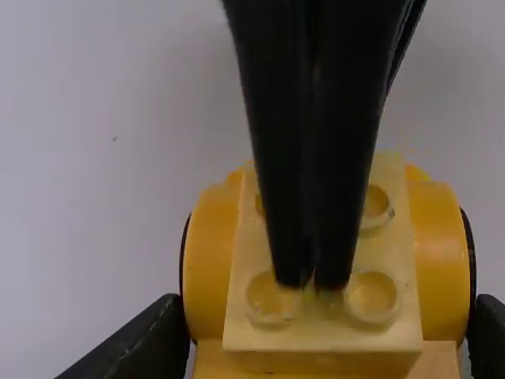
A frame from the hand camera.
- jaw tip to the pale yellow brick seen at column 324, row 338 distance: 2.5 cm
